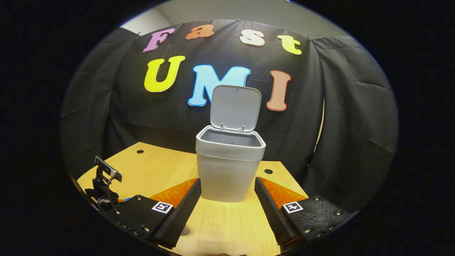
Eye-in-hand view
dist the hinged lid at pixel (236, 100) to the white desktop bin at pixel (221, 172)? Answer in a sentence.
The white desktop bin at pixel (221, 172) lies at a distance from the hinged lid at pixel (236, 100) of about 28.7 centimeters.

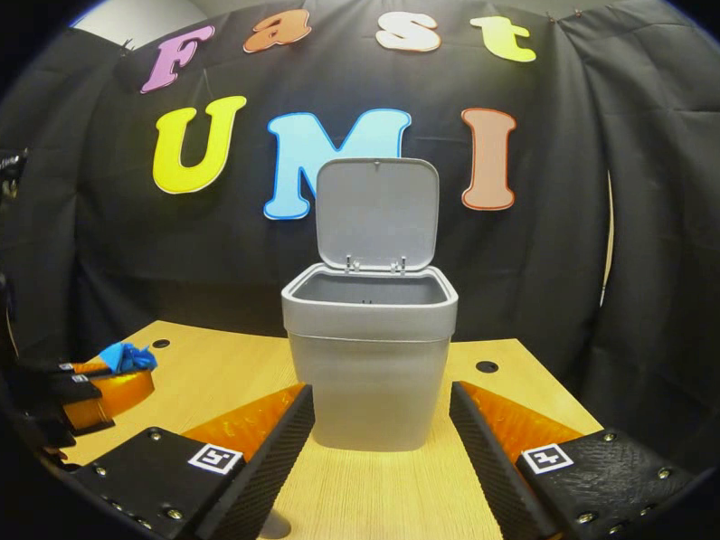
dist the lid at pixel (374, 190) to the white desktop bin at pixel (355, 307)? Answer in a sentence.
The white desktop bin at pixel (355, 307) lies at a distance from the lid at pixel (374, 190) of about 22.1 centimeters.

